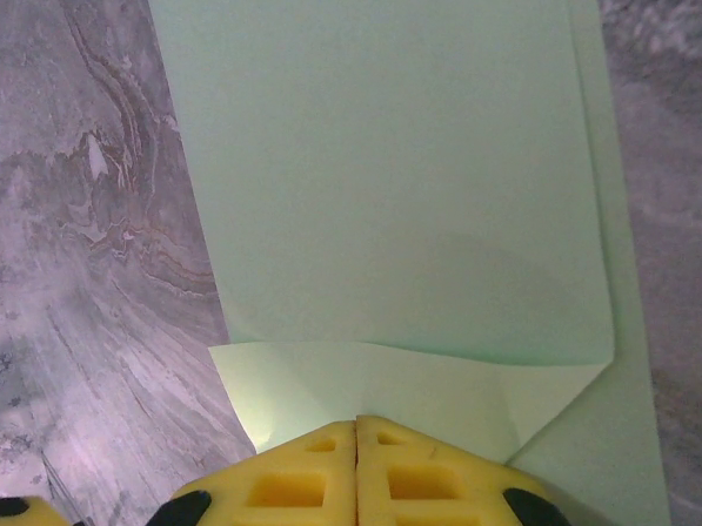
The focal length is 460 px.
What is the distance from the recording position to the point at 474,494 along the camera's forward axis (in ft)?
0.20

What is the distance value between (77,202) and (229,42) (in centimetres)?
16.2

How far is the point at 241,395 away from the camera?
0.13 m

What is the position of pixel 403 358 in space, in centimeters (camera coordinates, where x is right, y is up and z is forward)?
(0.9, -1.7, 8.2)

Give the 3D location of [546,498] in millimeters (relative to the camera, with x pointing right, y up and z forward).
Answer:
(28, -34, 65)

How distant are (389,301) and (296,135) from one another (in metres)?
0.04

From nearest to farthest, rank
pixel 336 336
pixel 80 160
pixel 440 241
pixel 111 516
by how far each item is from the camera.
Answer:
pixel 440 241, pixel 336 336, pixel 80 160, pixel 111 516

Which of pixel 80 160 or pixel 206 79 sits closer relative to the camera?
pixel 206 79

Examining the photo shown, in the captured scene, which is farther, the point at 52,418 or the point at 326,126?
the point at 52,418

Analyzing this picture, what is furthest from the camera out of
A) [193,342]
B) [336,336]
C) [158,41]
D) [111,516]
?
[111,516]

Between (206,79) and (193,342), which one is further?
(193,342)

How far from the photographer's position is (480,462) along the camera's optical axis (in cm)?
7.1

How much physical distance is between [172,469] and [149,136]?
14.4 centimetres

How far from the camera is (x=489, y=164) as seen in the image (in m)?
0.06

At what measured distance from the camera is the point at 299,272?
3.95 inches

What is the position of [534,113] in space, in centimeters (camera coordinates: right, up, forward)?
(2.3, 1.9, 5.7)

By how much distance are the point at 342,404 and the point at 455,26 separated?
74 mm

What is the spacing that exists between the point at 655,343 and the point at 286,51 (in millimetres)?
78

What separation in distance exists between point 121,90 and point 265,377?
0.11 m

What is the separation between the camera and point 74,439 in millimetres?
391

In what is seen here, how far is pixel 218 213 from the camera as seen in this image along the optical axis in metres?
0.12

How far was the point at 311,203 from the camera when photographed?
0.303 feet

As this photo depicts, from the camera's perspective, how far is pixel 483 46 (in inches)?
2.37
